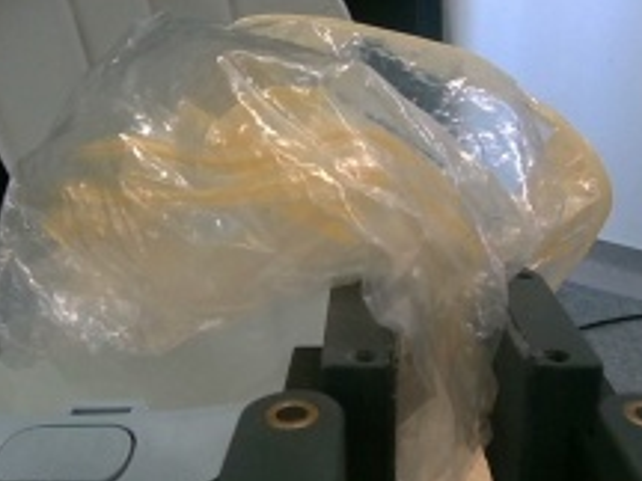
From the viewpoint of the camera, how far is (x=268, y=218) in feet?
0.327

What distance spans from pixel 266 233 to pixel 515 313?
0.039 m

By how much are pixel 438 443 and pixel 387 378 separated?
23 millimetres

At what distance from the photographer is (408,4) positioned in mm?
1528

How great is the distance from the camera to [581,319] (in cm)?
157.8

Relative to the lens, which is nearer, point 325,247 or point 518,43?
point 325,247

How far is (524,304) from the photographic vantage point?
8.9 cm

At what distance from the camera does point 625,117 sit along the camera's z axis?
1566 mm

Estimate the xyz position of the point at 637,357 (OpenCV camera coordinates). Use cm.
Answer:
(73.7, 27.3, 143.1)

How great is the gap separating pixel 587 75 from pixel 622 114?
13.1cm

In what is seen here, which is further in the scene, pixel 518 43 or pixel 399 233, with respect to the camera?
pixel 518 43

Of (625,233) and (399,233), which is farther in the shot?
(625,233)

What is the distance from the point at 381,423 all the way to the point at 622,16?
64.72 inches

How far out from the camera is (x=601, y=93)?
1.576 meters

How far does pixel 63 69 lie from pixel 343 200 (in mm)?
230

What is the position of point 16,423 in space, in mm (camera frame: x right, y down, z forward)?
(-92, 56, 201)

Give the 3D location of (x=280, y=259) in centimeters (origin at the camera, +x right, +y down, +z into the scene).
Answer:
(-0.6, 0.3, 10.0)

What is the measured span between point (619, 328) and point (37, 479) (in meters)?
1.584

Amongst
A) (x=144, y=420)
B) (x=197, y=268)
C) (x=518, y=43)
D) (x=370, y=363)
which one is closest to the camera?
(x=370, y=363)

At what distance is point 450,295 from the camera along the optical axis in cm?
8.9

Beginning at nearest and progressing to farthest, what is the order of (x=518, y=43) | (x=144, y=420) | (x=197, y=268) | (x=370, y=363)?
(x=370, y=363)
(x=197, y=268)
(x=144, y=420)
(x=518, y=43)

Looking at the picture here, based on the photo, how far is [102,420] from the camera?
0.197m

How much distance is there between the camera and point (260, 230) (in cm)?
10.1
